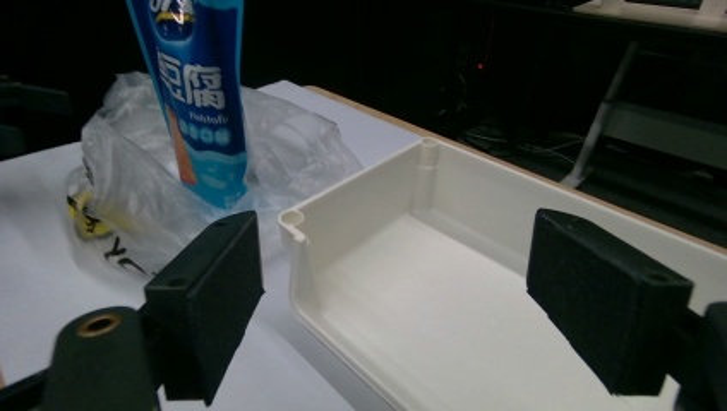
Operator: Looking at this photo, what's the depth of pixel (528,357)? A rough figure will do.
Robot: It's roughly 11 in from the lens.
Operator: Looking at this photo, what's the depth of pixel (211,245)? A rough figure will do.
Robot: It's roughly 3 in from the lens.
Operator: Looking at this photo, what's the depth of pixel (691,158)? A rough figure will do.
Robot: It's roughly 58 in from the lens.
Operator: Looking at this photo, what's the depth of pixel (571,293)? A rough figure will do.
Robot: It's roughly 3 in from the lens.
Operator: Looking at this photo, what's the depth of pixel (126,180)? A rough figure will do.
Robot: It's roughly 12 in from the lens.
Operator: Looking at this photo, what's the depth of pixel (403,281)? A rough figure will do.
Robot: It's roughly 13 in from the lens.
